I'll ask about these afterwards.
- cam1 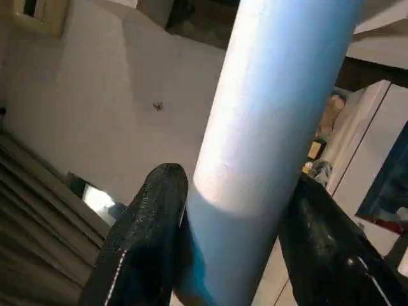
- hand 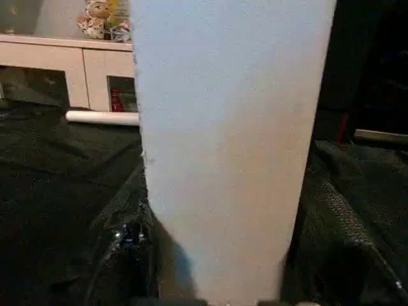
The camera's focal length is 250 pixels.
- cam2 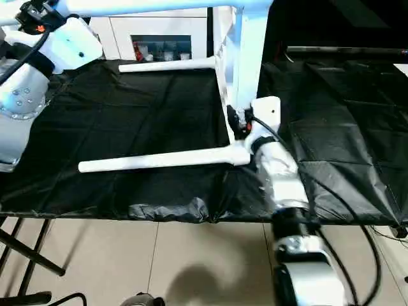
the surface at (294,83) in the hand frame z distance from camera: 66 millimeters
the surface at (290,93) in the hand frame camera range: 66 millimeters
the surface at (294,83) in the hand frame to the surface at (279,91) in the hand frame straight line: 4 millimeters
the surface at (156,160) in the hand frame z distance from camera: 72 millimeters
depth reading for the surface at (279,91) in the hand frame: 66 millimeters
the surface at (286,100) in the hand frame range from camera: 67 millimeters
